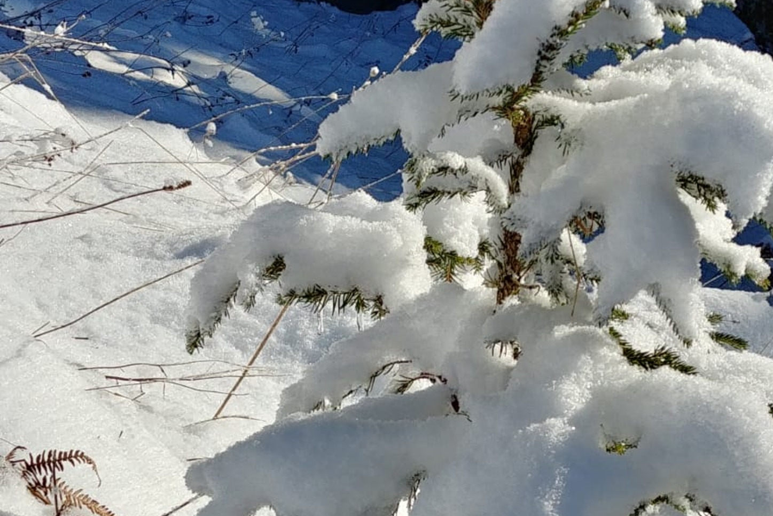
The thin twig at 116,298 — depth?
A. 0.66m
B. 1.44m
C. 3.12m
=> B
